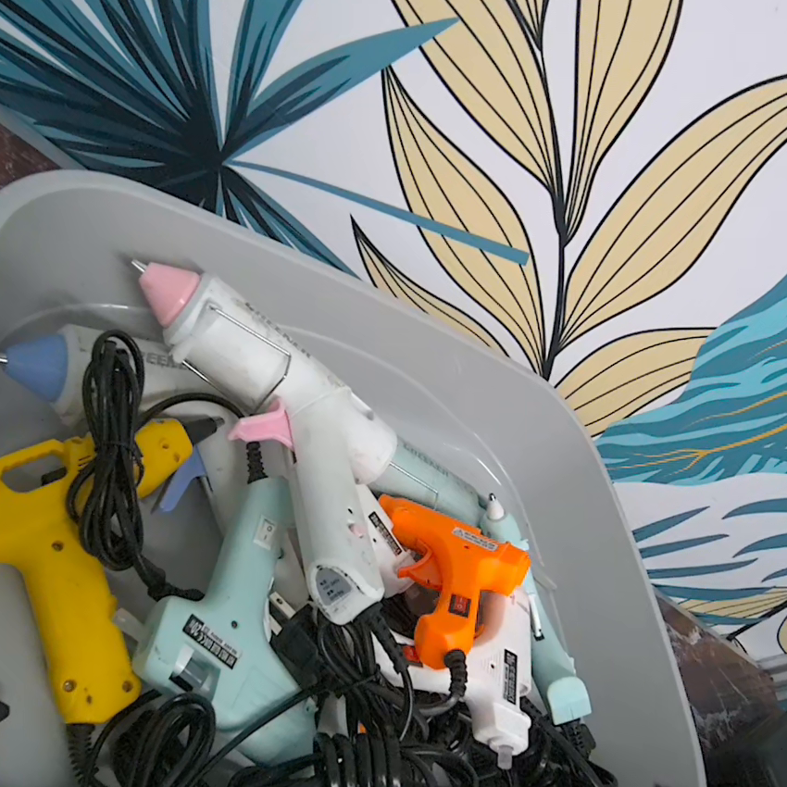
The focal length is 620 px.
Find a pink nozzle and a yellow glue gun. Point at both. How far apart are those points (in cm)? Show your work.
Pink nozzle: pixel (168, 282), depth ≈ 30.4 cm
Yellow glue gun: pixel (8, 526), depth ≈ 25.4 cm
Difference across the image ≈ 11.9 cm
Depth difference = 30.4 − 25.4 = 5.0 cm
Distance = √(difference across the image² + depth difference²) = √(11.9² + 5.0²) = 12.9 cm
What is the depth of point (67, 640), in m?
0.255
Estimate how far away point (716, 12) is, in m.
0.335
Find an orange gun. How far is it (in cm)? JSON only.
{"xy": [465, 565], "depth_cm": 36.1}
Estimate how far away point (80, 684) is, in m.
0.252
